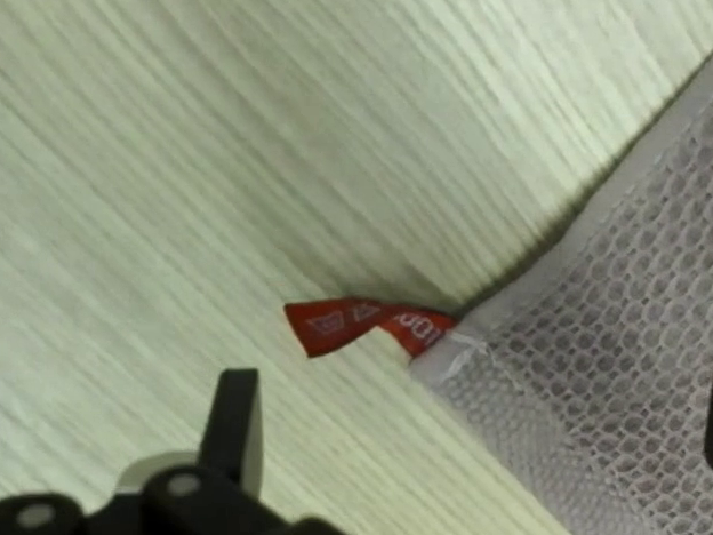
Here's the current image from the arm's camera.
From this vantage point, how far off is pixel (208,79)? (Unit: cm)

Approximately 17.4 cm.

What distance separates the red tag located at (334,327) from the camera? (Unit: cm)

Approximately 18.3 cm.

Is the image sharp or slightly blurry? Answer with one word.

Blurry

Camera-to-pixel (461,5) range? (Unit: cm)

Approximately 17.6 cm.

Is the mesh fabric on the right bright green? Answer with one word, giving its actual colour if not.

Grey

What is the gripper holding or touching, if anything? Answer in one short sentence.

The gripper does not appear to be holding or touching anything.

